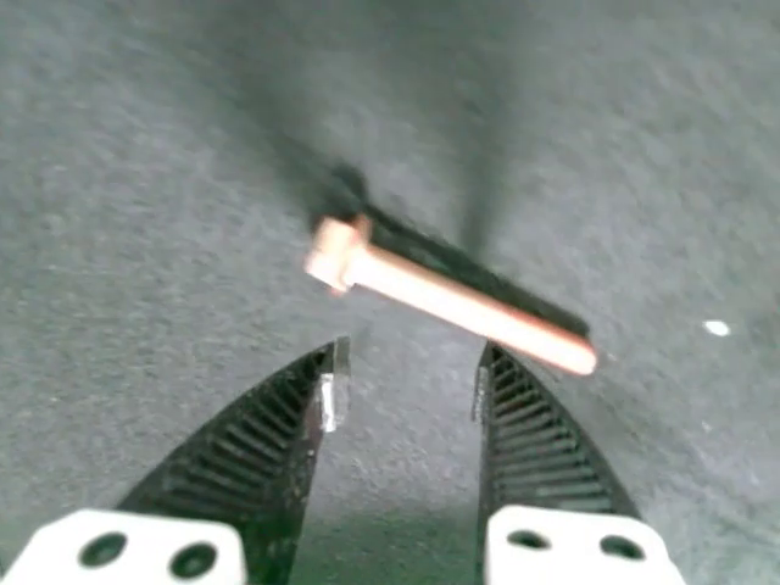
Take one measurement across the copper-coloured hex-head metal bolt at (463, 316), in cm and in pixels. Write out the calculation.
Actual size ~ 6.9 cm
Edges: (316, 235), (544, 361)
Size in the image = sqrt((544 - 316)**2 + (361 - 235)**2) = 260 px
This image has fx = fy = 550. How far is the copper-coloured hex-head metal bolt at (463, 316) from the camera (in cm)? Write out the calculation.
Distance from the camera = focal length * actual size / size in the image = 550 * 6.9 / 260 = 14.6 cm
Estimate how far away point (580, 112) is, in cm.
11.9
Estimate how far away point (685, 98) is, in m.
0.12
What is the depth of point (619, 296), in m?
0.14
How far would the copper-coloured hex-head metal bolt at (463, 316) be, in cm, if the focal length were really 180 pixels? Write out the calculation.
Distance from the camera = focal length * actual size / size in the image = 180 * 6.9 / 260 = 4.8 cm
